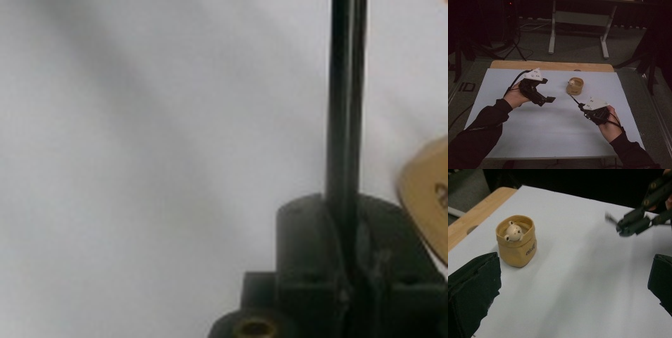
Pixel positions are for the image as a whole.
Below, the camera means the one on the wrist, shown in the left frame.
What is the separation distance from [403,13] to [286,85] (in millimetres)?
137

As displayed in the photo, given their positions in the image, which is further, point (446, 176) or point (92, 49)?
point (92, 49)

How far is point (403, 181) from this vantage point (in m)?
0.29

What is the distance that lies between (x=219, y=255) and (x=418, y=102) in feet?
0.59

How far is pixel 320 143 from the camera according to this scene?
0.998 ft

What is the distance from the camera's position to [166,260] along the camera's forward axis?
0.788 feet

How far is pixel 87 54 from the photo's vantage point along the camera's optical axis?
0.29 m

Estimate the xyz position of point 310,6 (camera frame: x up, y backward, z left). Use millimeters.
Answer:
(107, -371, -58)

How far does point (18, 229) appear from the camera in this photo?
23.2 centimetres

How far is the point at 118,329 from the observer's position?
0.717 feet

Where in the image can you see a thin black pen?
(348,77)

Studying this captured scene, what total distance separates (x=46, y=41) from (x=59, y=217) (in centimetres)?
10.0

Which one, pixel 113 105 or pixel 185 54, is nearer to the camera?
pixel 113 105

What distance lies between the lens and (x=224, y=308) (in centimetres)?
23.4

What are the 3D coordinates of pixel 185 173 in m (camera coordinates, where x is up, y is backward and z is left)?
(-0.003, -0.269, 0.017)

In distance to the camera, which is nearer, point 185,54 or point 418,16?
point 185,54

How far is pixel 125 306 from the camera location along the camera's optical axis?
225 mm
